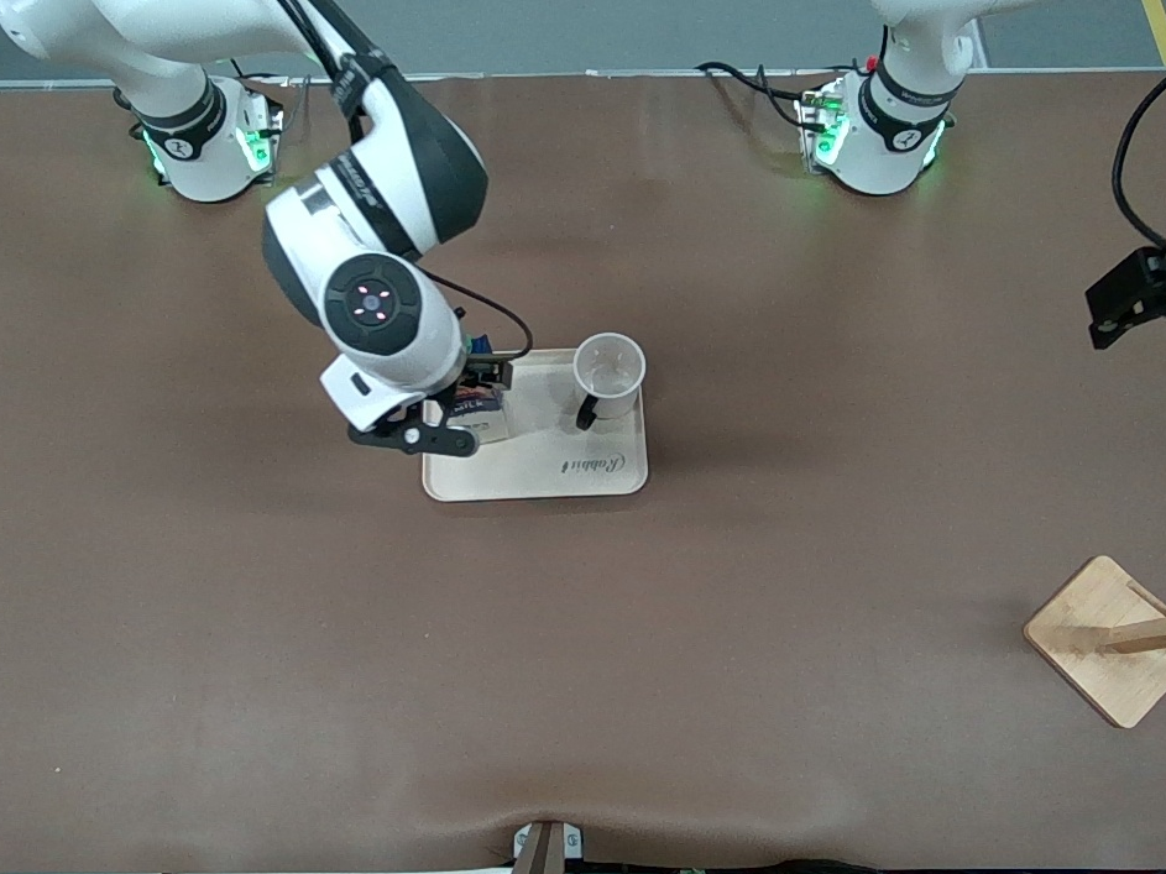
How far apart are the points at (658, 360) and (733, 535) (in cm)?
27.2
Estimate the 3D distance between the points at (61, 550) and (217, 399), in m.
0.28
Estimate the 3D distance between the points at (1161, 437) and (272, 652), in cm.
123.3
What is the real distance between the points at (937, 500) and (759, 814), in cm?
47.2
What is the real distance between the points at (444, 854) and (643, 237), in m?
0.89
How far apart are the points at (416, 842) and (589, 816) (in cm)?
20.4
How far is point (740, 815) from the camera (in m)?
0.96
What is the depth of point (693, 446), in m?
1.12
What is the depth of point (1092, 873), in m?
0.93
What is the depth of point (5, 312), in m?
1.23
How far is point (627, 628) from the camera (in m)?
1.04
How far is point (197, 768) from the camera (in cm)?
99.0
